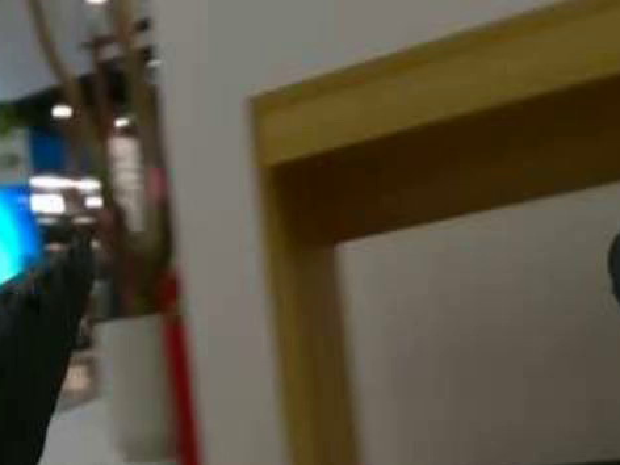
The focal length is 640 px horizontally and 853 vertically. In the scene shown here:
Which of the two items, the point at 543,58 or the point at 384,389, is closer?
the point at 543,58

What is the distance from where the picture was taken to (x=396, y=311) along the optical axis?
1.672 m

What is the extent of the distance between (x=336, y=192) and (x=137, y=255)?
46.05 inches

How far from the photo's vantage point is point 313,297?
4.008 feet

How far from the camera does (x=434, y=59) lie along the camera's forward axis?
1012mm

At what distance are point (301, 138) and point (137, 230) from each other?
133.1cm

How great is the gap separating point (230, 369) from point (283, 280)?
76.8 cm

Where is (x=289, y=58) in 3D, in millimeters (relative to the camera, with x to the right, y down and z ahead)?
(-57, -352, 1728)

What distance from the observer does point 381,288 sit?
1684 millimetres

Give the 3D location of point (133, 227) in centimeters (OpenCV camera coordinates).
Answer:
(-63.8, -1.1, 227.4)

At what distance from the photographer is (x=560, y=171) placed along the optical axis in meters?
1.238

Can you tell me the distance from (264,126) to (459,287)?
734mm

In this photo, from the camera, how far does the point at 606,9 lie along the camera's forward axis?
3.063 feet

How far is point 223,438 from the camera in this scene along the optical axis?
181.3 cm

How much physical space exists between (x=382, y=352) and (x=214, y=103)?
2.304ft

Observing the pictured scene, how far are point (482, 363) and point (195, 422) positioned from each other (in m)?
0.910

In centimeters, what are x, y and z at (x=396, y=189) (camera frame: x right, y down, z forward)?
(17.2, -6.4, 128.7)

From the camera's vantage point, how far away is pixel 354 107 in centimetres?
106.0

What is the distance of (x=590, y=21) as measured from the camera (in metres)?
0.943
